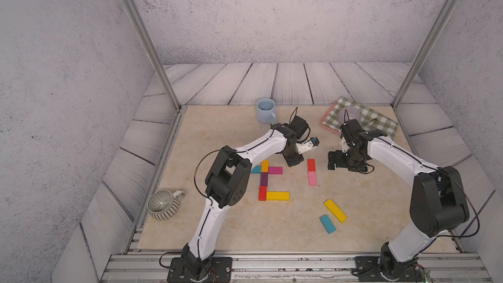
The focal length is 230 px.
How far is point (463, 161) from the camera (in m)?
0.84
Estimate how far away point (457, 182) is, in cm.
48.0
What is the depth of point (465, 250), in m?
0.82
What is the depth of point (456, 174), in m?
0.48
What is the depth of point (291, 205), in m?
0.89
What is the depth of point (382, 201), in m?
0.90
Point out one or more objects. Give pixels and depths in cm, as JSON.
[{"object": "purple block", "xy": [264, 175], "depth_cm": 96.2}, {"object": "red block", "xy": [262, 189], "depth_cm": 93.7}, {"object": "magenta block", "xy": [273, 170], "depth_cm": 98.4}, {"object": "pink plastic tray", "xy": [331, 110], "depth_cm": 120.7}, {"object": "aluminium base rail", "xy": [248, 269], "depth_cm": 75.9}]
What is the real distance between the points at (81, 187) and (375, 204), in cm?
97.6
